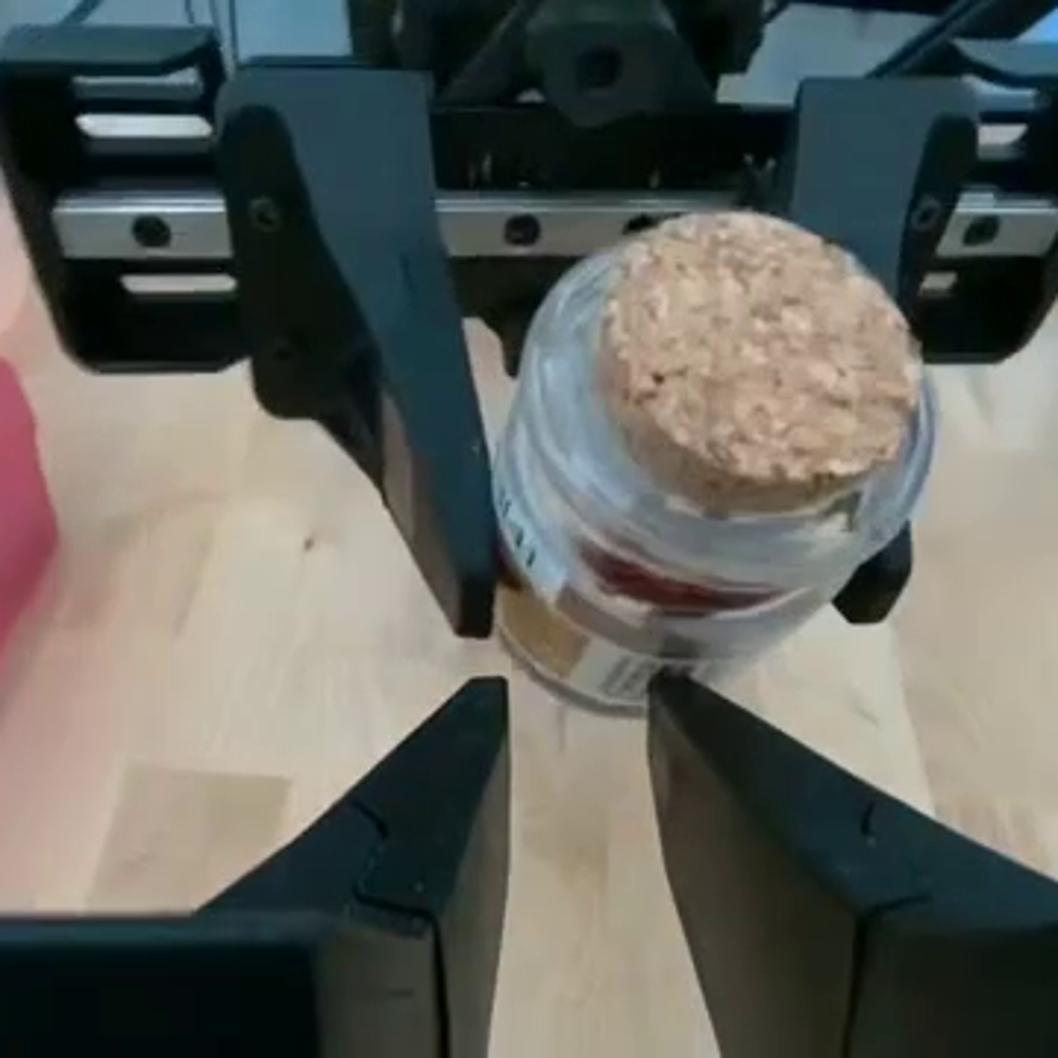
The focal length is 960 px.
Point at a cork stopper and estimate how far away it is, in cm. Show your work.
Location: (762, 324)
Opposite edges: (601, 361), (921, 361)
Apparent size = 921 - 601 = 320 px
Physical size ≈ 2.8 cm
Distance = focal length × physical size / apparent size = 960 × 2.8 / 320 = 8.4 cm
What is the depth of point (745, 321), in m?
0.083
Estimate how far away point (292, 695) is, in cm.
30.0
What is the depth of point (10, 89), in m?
0.139
